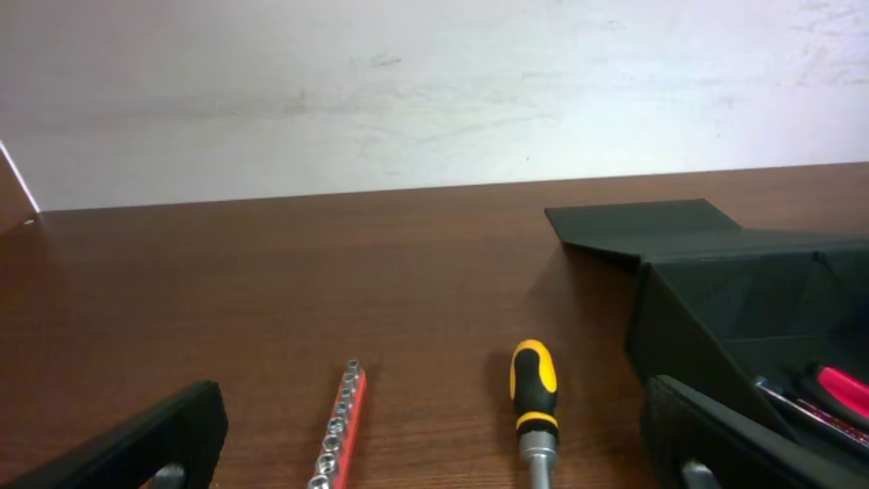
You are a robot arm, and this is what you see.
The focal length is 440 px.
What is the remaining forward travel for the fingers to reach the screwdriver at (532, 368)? around 6.0 inches
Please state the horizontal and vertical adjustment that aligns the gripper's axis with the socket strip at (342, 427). left by 2.2 inches / down by 5.7 inches
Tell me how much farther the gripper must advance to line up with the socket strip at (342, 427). around 4.7 inches
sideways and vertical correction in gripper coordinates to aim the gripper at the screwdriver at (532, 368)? right by 2.5 inches / down by 5.0 inches
